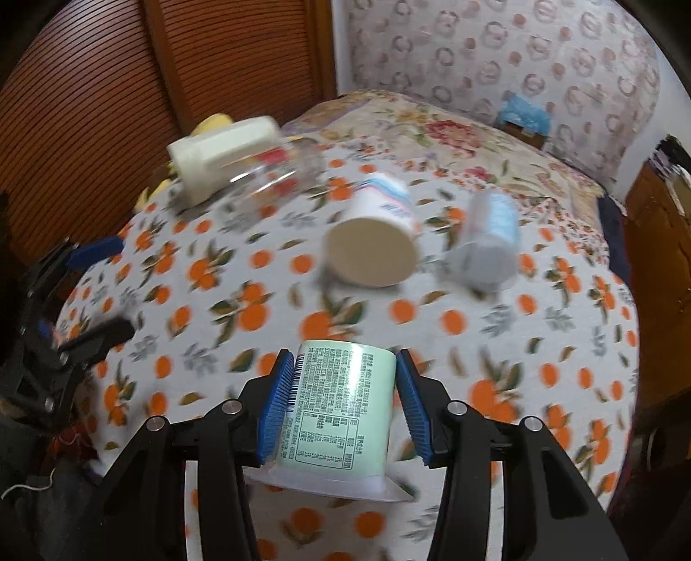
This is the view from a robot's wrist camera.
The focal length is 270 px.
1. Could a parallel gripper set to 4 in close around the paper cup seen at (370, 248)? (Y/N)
Y
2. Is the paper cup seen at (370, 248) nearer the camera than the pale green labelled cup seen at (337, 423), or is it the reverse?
The pale green labelled cup
